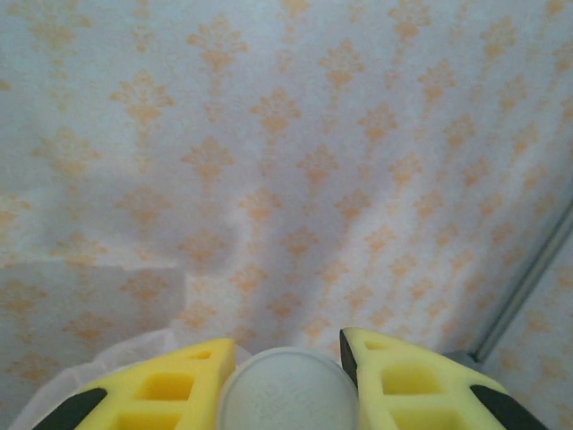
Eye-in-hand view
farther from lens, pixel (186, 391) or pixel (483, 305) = pixel (483, 305)
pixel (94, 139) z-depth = 0.357 meters
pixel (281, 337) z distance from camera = 0.616 meters
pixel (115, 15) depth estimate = 0.313 meters
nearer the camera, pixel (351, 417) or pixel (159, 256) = pixel (351, 417)
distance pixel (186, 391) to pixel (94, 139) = 0.353 meters
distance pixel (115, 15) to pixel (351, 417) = 0.366 meters
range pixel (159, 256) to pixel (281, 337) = 0.277 meters
